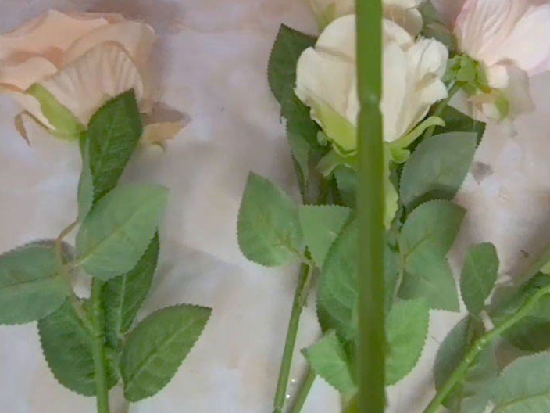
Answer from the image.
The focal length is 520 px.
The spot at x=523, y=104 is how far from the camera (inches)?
11.1 inches or so.
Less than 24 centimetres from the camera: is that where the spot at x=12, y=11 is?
No.
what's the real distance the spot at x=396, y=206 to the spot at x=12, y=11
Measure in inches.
8.9 inches or so.
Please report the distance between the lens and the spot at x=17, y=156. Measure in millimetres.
The spot at x=17, y=156 sits about 293 millimetres away.
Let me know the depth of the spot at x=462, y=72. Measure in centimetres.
The camera is 28.5 centimetres from the spot at x=462, y=72.
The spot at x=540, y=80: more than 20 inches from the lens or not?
No.
